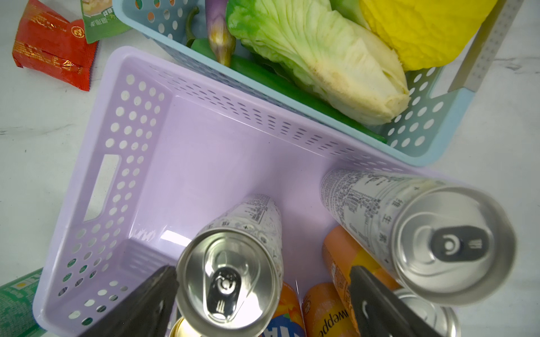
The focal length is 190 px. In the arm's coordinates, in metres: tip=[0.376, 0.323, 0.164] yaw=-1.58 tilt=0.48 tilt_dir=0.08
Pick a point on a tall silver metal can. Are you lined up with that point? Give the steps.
Tall silver metal can: at (231, 280)
Spot straight below the gripper: (265, 275)
Offset right in the picture ≈ -0.017 m
Offset up in the picture ≈ -0.001 m
Picture right, in the arm's axes = (cos(yaw), sin(yaw)) = (cos(-1.58), sin(-1.58)) = (-0.009, -1.000)
Picture up, in the arm's axes = (-sin(yaw), cos(yaw)) = (1.000, -0.009)
Move = offset right × picture right + offset up × picture up = -0.017 × (-0.009, -1.000) + (-0.001) × (1.000, -0.009) = (-0.001, 0.017) m
Target = tip + move = (0.376, 0.323) + (-0.001, 0.017) = (0.375, 0.340) m
Distance to move = √((-0.001)² + 0.017²) = 0.017 m
Lined up (within 0.02 m)? 0.017 < 0.02, so yes
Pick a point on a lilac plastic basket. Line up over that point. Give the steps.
Lilac plastic basket: at (117, 163)
Spot straight below the gripper: (265, 275)
Offset right in the picture ≈ -0.163 m
Offset up in the picture ≈ 0.058 m
Picture right, in the arm's axes = (cos(yaw), sin(yaw)) = (cos(-1.58), sin(-1.58)) = (-0.009, -1.000)
Picture up, in the arm's axes = (-sin(yaw), cos(yaw)) = (1.000, -0.009)
Move = offset right × picture right + offset up × picture up = -0.163 × (-0.009, -1.000) + 0.058 × (1.000, -0.009) = (0.059, 0.162) m
Target = tip + move = (0.376, 0.323) + (0.059, 0.162) = (0.435, 0.485) m
Distance to move = √(0.059² + 0.162²) = 0.172 m
Already lined up (within 0.02 m)? 0.172 ≥ 0.02, so no
